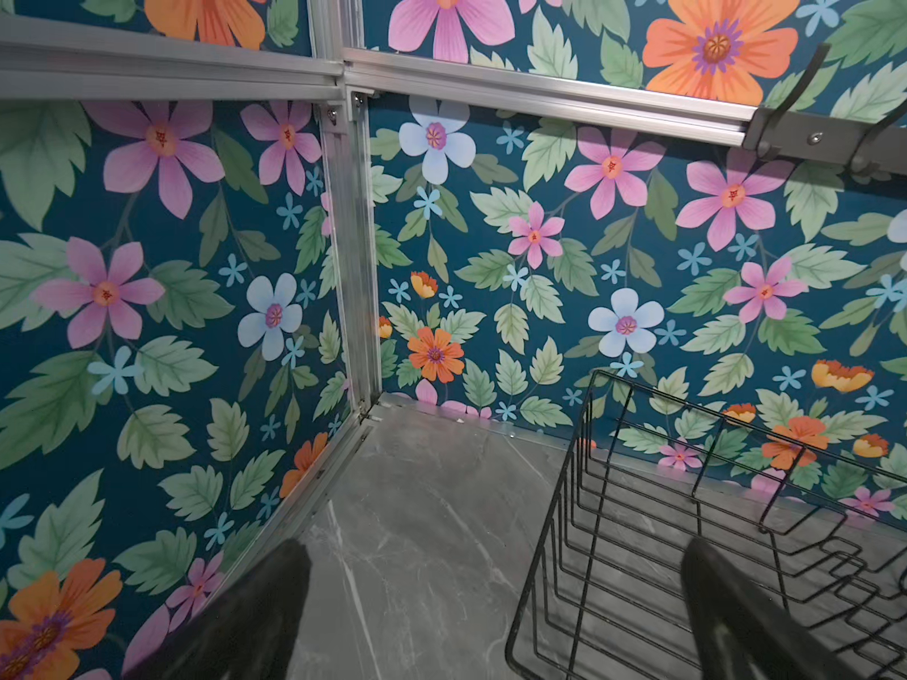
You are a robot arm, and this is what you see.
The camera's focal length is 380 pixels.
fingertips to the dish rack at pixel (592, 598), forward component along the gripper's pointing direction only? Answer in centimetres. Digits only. 16.9
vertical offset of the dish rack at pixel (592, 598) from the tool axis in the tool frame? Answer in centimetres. 29.8 down
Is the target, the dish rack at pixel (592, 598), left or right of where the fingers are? right
